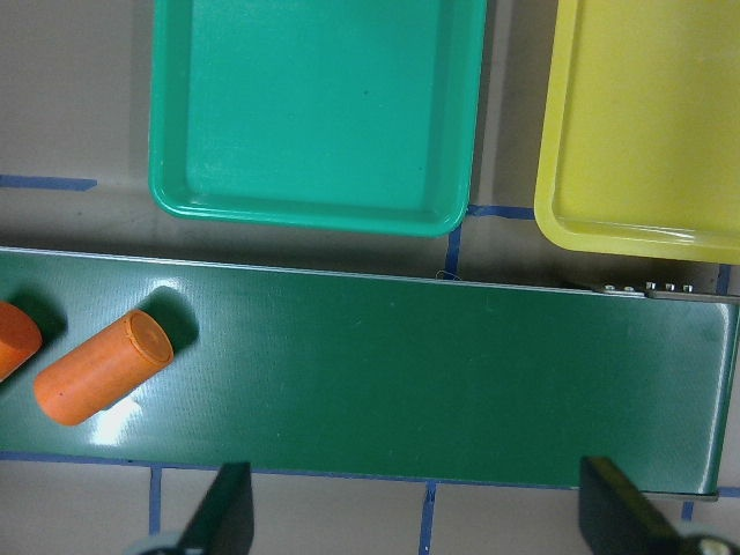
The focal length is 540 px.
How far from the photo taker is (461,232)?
454 mm

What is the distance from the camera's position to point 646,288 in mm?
400

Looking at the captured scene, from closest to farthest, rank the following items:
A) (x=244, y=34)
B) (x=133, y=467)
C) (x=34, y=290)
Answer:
(x=34, y=290), (x=244, y=34), (x=133, y=467)

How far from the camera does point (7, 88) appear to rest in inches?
17.08

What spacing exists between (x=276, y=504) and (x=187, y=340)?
0.186 m

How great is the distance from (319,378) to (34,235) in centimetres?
27.4

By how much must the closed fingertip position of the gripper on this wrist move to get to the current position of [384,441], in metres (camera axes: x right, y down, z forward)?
(-0.003, 0.065, 0.243)

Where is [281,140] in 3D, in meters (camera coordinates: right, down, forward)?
(-0.074, -0.112, 0.440)

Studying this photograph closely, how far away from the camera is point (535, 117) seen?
44.3cm

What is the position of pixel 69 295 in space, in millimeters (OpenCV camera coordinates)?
(-219, 13, 388)

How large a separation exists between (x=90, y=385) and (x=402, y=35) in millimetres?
353

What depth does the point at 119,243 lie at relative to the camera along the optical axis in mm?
452

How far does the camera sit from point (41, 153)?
1.446ft

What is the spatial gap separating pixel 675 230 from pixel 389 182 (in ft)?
0.808

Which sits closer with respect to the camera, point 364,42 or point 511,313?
point 511,313

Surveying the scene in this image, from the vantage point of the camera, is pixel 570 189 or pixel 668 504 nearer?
pixel 570 189

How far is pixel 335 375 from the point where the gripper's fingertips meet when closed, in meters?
0.240

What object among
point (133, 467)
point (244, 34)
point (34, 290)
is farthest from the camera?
point (133, 467)

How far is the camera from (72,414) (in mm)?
379

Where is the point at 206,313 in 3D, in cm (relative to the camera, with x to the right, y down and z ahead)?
(-12.1, 2.6, 39.1)

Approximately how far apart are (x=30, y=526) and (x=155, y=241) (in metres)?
0.286

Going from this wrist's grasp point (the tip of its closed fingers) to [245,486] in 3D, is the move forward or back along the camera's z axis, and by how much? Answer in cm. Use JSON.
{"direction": "back", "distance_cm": 2.1}

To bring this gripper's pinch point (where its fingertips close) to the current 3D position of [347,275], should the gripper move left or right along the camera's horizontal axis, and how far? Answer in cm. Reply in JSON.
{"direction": "left", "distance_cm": 3.0}

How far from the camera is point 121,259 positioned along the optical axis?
385 millimetres

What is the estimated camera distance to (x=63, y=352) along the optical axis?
1.292ft

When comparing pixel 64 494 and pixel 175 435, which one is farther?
pixel 64 494

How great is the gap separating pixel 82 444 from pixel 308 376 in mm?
178
